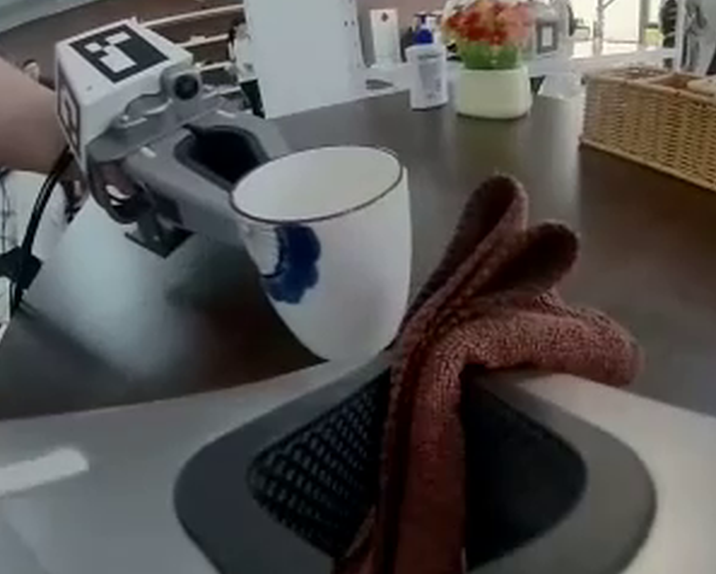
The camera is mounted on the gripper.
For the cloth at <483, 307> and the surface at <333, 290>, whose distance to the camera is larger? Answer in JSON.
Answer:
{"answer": "surface at <333, 290>"}
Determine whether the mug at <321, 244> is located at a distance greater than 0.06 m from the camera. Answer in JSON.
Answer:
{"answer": true}
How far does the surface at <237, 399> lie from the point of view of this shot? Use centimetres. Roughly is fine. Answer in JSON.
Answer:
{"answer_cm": 8}
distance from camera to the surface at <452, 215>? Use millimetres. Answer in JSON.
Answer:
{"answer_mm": 300}
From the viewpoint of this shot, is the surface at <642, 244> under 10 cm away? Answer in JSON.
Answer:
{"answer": false}
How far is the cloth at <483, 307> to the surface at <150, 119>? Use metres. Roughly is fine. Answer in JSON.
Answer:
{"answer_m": 0.22}
